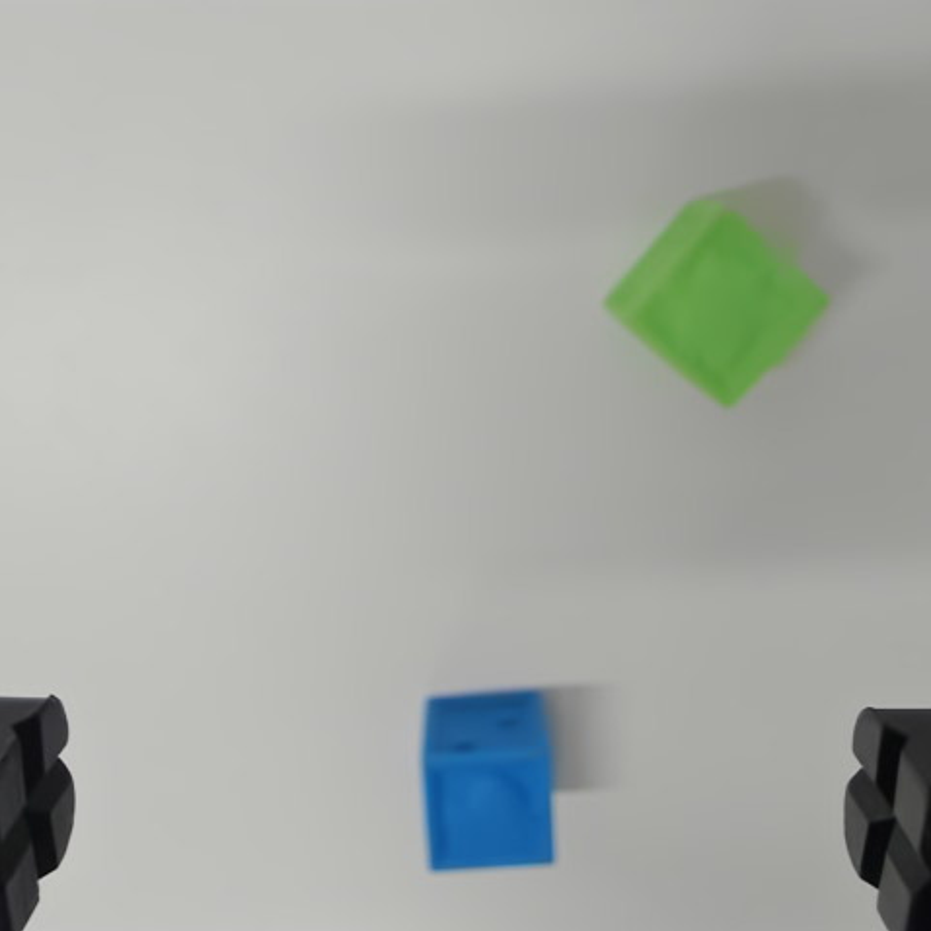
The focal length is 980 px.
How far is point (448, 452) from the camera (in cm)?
42.5
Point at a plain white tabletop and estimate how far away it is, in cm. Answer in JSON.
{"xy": [193, 386], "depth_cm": 41.4}
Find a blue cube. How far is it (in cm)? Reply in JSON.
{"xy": [487, 780], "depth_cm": 40.8}
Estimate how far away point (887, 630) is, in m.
0.451
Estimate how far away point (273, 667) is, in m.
0.449
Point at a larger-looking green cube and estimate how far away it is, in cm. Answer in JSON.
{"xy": [717, 302], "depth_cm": 36.2}
